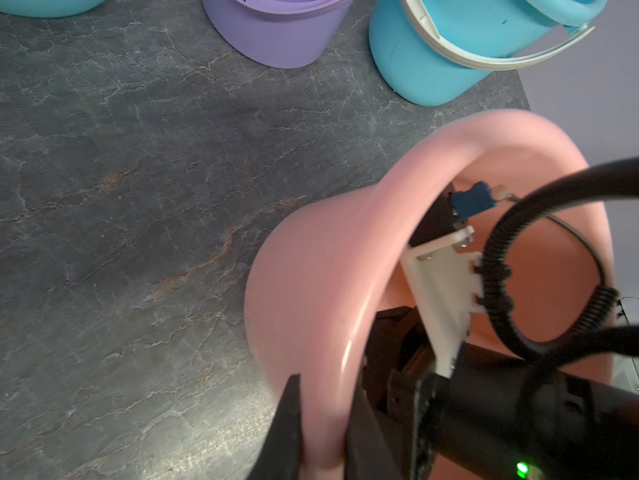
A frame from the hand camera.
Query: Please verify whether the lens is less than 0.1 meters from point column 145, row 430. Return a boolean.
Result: false
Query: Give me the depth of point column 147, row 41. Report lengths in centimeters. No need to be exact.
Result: 27 centimeters
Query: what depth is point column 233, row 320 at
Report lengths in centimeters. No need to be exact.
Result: 26 centimeters
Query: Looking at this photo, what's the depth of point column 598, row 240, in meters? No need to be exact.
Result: 0.14 meters
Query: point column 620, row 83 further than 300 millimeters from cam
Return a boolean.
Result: true
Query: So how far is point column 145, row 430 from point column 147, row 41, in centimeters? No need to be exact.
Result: 34 centimeters
